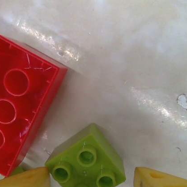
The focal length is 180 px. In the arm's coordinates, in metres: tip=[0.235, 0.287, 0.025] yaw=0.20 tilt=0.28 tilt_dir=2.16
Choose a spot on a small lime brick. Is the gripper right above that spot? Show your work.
Small lime brick: pixel (86, 167)
Going straight down, the gripper lands at: (92, 175)
Error right in the picture ~ -0.003 m
Error up in the picture ~ 0.008 m
Picture right, in the arm's axes = (cos(yaw), sin(yaw)) = (cos(0.20), sin(0.20)) = (0.980, 0.199)
Picture up, in the arm's axes = (-sin(yaw), cos(yaw)) = (-0.199, 0.980)
Move = error right * picture right + error up * picture up = -0.003 * (0.980, 0.199) + 0.008 * (-0.199, 0.980) = (-0.005, 0.007) m
New position = tip + move = (0.235, 0.287) + (-0.005, 0.007) = (0.230, 0.294) m
Length of the move = sqrt((-0.005)**2 + 0.007**2) = 0.009 m
Lined up (within 0.02 m)? 0.009 < 0.02, so yes
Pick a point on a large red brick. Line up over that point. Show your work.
Large red brick: pixel (10, 103)
Going straight down, the gripper lands at: (92, 175)
Error right in the picture ~ -0.039 m
Error up in the picture ~ 0.040 m
Picture right, in the arm's axes = (cos(yaw), sin(yaw)) = (cos(0.20), sin(0.20)) = (0.980, 0.199)
Picture up, in the arm's axes = (-sin(yaw), cos(yaw)) = (-0.199, 0.980)
Move = error right * picture right + error up * picture up = -0.039 * (0.980, 0.199) + 0.040 * (-0.199, 0.980) = (-0.046, 0.031) m
New position = tip + move = (0.235, 0.287) + (-0.046, 0.031) = (0.189, 0.318) m
Length of the move = sqrt((-0.046)**2 + 0.031**2) = 0.055 m
Lined up already (within 0.02 m)? 0.055 >= 0.02, so no
